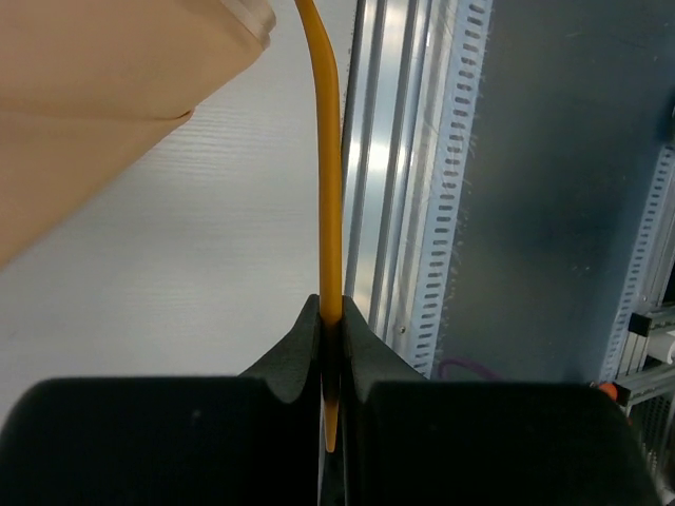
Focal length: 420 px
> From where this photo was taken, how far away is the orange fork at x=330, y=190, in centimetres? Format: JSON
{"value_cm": 11}
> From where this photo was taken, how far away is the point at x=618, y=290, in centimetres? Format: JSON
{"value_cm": 58}
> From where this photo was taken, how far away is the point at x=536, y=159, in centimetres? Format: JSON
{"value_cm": 44}
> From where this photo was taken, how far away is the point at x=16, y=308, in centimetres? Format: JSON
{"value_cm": 26}
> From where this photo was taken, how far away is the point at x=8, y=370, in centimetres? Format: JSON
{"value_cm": 26}
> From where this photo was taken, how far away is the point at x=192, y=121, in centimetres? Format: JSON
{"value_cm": 28}
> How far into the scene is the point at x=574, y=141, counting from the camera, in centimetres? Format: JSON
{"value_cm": 46}
